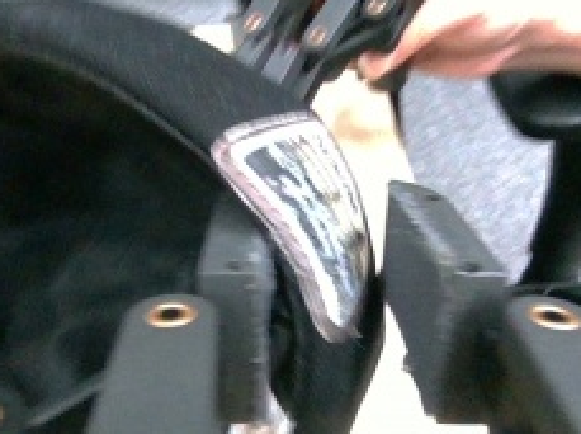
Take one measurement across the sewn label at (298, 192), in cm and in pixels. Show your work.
Physical size ≈ 3.6 cm
Endpoints: (254, 119), (364, 299)
Size in the image = √((364 − 254)² + (299 − 119)²) = 211 px
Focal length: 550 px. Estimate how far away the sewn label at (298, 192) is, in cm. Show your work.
Distance from the camera = focal length × physical size / size in the image = 550 × 3.6 / 211 = 9.4 cm
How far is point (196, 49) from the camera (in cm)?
9.7
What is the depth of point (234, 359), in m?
0.077
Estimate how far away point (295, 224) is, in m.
0.086
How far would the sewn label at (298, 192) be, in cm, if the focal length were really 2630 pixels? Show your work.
Distance from the camera = focal length × physical size / size in the image = 2630 × 3.6 / 211 = 44.9 cm
